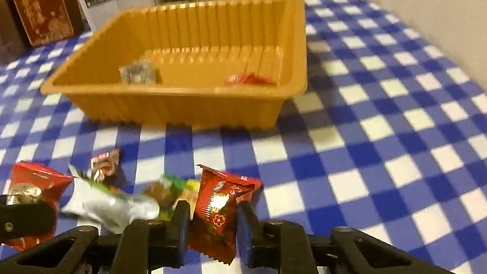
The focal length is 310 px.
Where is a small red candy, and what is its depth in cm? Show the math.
Pixel: (220, 212)
Endpoints: (209, 257), (230, 173)
Size in the image = sqrt((230 - 209)**2 + (257 - 173)**2) = 87 px
Real size ~ 4.1 cm
Distance from the camera = focal length * real size / size in the image = 310 * 4.1 / 87 = 14.6 cm
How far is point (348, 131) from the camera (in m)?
0.28
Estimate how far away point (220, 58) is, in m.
0.41
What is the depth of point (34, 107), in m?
0.41
